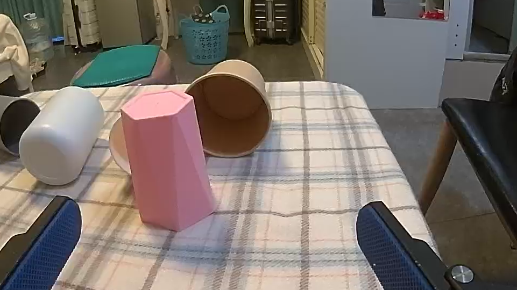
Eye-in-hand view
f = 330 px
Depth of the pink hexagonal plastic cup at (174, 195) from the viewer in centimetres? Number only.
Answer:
23.2
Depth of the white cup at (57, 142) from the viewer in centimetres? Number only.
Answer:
27.5
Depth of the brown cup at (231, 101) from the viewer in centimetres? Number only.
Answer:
38.7
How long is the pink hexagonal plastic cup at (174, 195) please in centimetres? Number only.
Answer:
10.7
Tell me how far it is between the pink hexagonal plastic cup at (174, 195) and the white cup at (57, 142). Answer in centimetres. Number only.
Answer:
12.6
